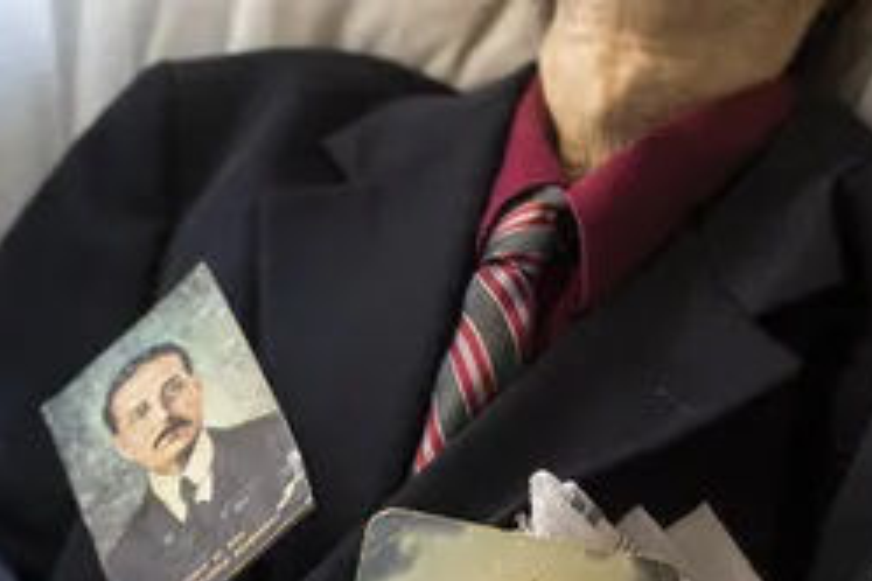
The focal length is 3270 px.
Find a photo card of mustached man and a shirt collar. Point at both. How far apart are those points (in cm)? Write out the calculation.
Photo card of mustached man: at (176, 460), depth ≈ 111.7 cm
Shirt collar: at (635, 176), depth ≈ 106.8 cm
Gap in the image plane ≈ 17.5 cm
Depth gap = 111.7 - 106.8 = 4.9 cm
Total distance = √(gap in the image plane² + depth gap²) = √(17.5² + 4.9²) = 18.2 cm
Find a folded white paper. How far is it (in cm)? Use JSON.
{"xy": [705, 568], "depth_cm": 105.9}
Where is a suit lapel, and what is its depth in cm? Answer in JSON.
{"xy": [558, 397], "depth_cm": 107.2}
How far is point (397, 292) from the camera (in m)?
1.117
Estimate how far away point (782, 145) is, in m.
1.085
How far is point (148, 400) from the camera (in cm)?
113.4
